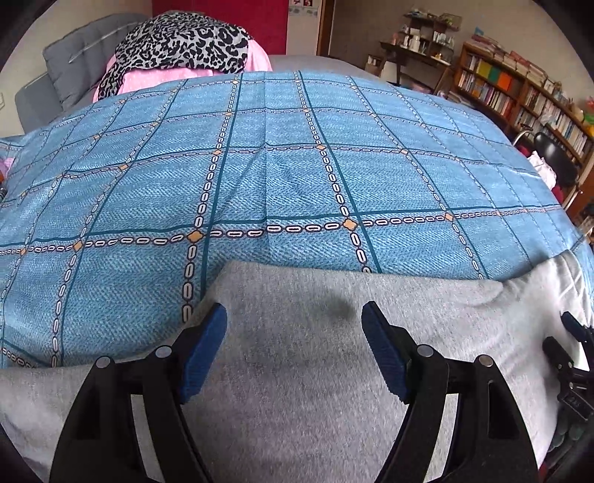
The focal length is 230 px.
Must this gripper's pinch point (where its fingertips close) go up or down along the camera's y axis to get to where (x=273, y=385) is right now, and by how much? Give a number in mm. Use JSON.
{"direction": "down", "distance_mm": 40}

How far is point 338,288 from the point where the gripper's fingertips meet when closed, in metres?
0.029

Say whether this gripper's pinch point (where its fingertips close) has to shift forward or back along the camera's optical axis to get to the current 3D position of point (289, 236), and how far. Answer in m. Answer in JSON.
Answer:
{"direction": "forward", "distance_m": 0.050}

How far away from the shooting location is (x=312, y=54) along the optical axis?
2676mm

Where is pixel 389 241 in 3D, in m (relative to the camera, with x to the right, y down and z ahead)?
(0.084, -0.003, 0.187)

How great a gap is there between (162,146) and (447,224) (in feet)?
1.203

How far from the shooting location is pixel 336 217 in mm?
198

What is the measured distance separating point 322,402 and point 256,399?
3.5 cm

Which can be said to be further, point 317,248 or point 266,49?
point 266,49

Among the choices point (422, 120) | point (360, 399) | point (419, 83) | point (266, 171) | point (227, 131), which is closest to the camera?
point (360, 399)

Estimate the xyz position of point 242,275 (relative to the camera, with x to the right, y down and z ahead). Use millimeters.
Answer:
(-31, 18, 132)

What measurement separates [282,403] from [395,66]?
3815 millimetres

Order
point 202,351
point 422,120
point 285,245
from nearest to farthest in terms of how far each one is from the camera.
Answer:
point 202,351, point 285,245, point 422,120

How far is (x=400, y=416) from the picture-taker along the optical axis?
0.298 ft

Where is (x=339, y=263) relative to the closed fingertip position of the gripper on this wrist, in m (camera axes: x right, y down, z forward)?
(0.035, -0.021, 0.041)

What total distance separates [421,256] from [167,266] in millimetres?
210

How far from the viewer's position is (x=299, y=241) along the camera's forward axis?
17.9 cm

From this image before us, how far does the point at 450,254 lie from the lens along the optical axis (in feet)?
0.608

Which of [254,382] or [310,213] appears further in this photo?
[310,213]

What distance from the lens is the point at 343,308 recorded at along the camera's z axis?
130 mm

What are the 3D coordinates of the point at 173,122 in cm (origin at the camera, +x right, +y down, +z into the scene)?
(-19.9, -20.3, 29.9)

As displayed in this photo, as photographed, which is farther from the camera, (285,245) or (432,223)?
(432,223)

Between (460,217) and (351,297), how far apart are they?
19.8 cm

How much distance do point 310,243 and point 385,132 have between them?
273 millimetres

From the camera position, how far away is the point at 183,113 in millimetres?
315

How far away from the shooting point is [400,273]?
16.9 centimetres

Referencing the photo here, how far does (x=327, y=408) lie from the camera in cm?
9.8
